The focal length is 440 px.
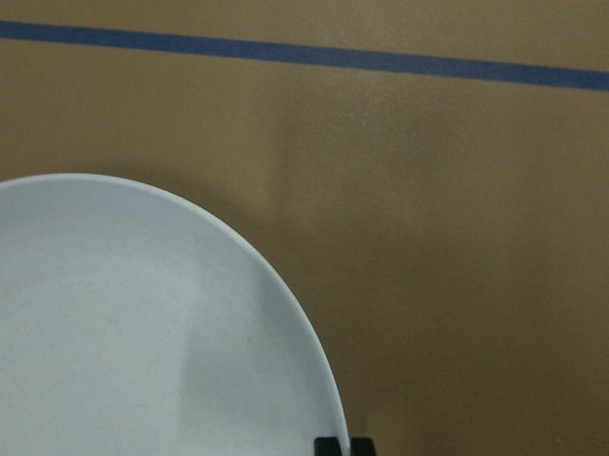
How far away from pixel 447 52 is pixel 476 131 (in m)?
0.043

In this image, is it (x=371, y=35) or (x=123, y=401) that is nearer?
(x=123, y=401)

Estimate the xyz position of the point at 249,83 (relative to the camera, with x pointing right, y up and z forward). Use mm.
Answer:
(-27, 70, 215)

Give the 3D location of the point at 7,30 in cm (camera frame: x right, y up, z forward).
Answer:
(-15.5, 10.2, 22.7)

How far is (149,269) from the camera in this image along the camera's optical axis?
185mm

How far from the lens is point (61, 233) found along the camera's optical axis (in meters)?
0.185

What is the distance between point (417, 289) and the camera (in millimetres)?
192

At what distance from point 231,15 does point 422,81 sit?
0.102 m

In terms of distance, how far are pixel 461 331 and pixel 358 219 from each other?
0.065m

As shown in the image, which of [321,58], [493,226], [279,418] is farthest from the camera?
[321,58]

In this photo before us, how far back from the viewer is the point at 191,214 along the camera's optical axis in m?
0.176

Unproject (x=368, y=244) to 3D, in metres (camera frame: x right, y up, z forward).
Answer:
(0.028, -0.008, 0.197)

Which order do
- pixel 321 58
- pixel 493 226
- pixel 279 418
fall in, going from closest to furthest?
pixel 279 418, pixel 493 226, pixel 321 58

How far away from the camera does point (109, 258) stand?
0.187 metres

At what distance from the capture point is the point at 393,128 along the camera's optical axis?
20.7cm

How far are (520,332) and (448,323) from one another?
1.18 inches

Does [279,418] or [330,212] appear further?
[330,212]

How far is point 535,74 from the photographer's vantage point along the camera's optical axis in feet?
0.687

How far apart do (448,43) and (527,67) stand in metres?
0.039

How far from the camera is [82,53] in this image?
0.728 ft

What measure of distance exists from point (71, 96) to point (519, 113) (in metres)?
0.216

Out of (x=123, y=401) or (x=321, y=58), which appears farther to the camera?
(x=321, y=58)

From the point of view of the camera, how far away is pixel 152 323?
0.611 feet
